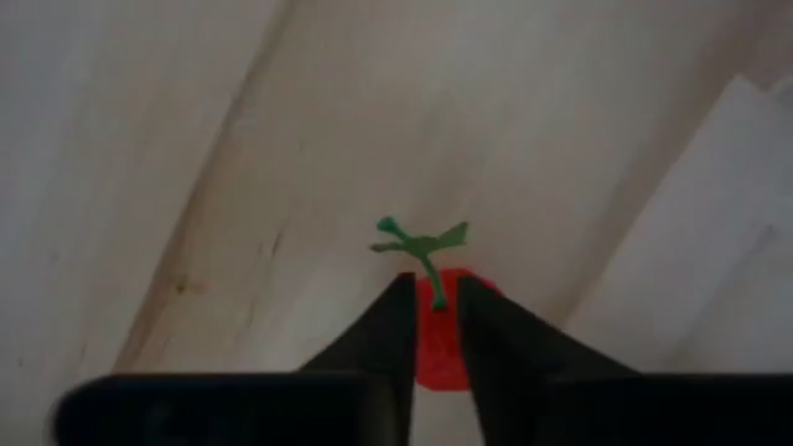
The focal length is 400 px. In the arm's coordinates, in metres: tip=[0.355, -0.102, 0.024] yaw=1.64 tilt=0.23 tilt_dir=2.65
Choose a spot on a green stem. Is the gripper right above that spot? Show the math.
Green stem: pixel (424, 245)
Going straight down, the gripper lands at: (422, 274)
Offset right in the image ≈ 0.003 m
Offset up in the image ≈ 0.008 m
Image right, in the arm's axes = (cos(yaw), sin(yaw)) = (cos(1.64), sin(1.64)) = (-0.069, 0.998)
Image up, in the arm's axes = (-sin(yaw), cos(yaw)) = (-0.998, -0.069)
Move = offset right × image right + offset up × image up = 0.003 × (-0.069, 0.998) + 0.008 × (-0.998, -0.069) = (-0.008, 0.002) m
New position = tip + move = (0.355, -0.102) + (-0.008, 0.002) = (0.347, -0.100) m
Distance to move = √((-0.008)² + 0.002²) = 0.008 m
Lined up (within 0.02 m)? 0.008 < 0.02, so yes
